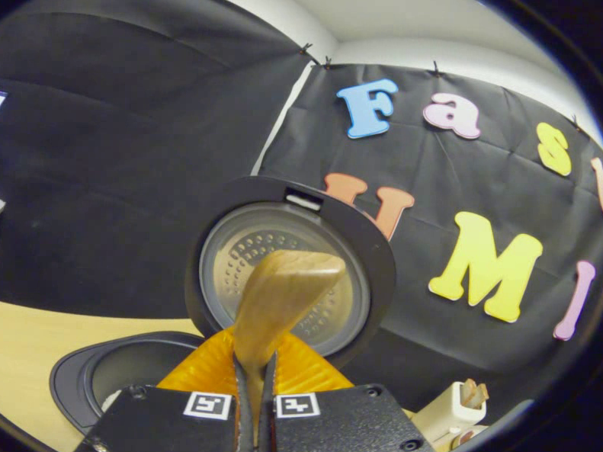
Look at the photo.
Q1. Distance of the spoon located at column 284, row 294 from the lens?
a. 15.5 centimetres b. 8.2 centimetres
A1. b

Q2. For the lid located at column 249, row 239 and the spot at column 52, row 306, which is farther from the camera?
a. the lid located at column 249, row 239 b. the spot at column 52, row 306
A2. b

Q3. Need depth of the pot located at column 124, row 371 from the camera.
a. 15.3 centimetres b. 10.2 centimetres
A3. a

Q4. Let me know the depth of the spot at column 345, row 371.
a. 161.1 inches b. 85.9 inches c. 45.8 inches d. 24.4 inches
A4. d

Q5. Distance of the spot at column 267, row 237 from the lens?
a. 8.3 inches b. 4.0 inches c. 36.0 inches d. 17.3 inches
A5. a

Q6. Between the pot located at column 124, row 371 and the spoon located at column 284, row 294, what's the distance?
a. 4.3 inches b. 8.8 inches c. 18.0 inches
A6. b

